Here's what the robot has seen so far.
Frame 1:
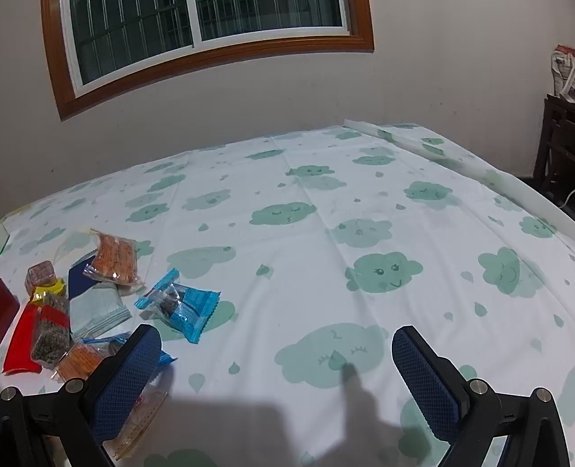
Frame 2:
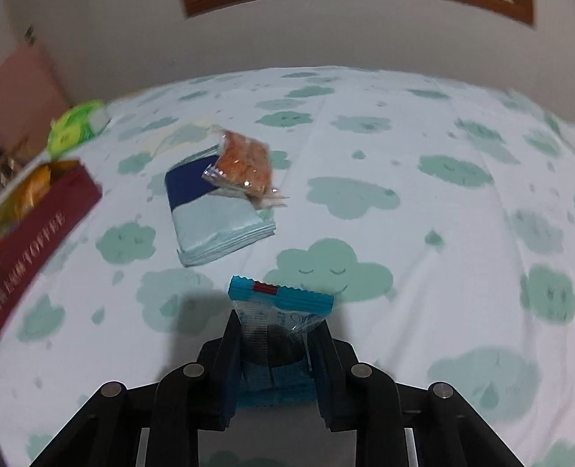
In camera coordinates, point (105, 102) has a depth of 1569 millimeters.
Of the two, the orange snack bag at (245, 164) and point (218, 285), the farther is the orange snack bag at (245, 164).
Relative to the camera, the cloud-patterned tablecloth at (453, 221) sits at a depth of 165 millimeters.
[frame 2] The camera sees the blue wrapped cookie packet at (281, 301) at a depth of 109 millimeters.
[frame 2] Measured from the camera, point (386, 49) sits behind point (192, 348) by 746 millimeters.
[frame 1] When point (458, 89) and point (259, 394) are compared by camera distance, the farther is point (458, 89).
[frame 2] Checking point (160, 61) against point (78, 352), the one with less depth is point (78, 352).
